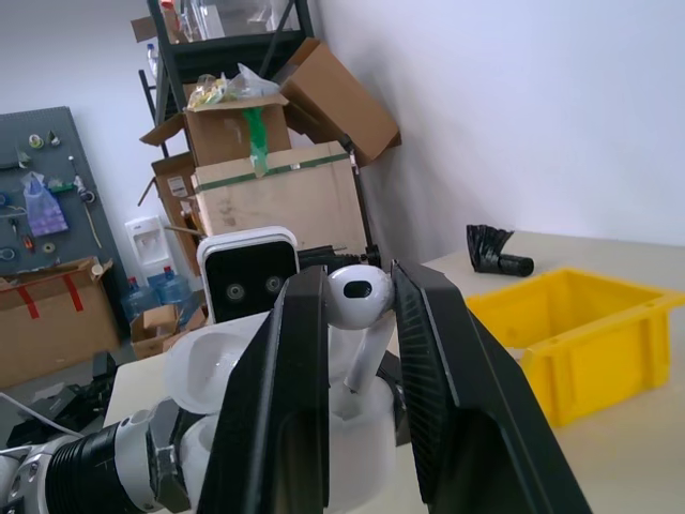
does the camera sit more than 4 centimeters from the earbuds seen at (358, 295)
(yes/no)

Yes.

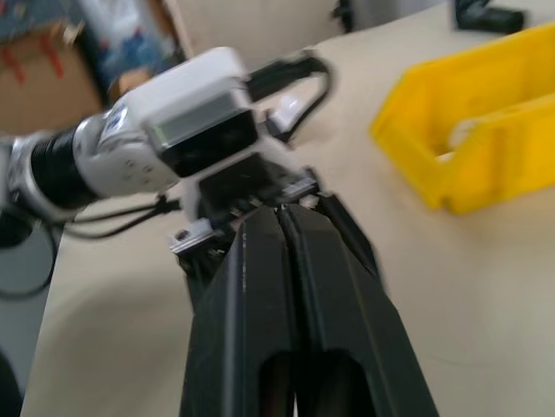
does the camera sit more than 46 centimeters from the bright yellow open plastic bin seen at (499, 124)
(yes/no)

No.

